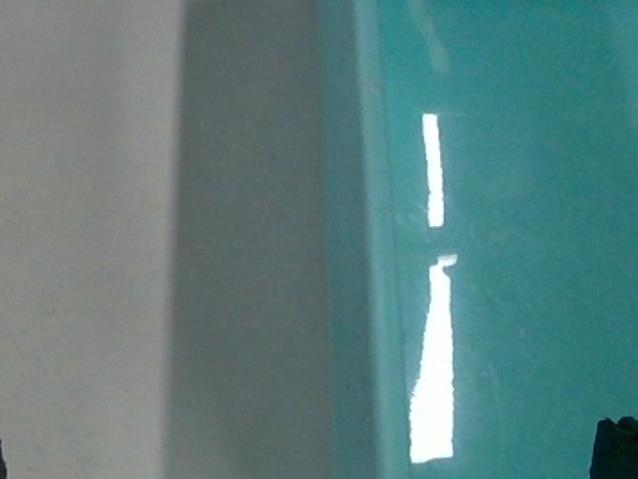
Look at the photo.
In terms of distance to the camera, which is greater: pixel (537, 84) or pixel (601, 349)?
Pixel (537, 84).
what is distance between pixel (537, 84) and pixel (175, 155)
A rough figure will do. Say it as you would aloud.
Twelve centimetres.
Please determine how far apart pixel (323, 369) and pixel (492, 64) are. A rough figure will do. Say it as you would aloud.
Twelve centimetres.
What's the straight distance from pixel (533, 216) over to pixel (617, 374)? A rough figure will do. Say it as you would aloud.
Five centimetres.
